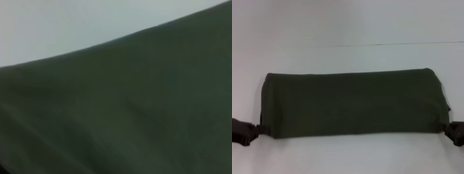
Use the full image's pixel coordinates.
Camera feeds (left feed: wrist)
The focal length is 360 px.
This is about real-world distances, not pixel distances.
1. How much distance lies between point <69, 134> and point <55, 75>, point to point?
Approximately 2.8 inches
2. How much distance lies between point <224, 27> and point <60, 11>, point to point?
Approximately 8.8 inches
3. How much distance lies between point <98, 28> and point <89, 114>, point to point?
Approximately 6.5 inches
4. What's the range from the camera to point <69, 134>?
Approximately 10.9 inches
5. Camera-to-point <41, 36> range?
Approximately 15.3 inches
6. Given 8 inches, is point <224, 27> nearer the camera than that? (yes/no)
No
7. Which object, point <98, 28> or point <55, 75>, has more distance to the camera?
Point <98, 28>
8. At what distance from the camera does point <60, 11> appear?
Approximately 17.4 inches
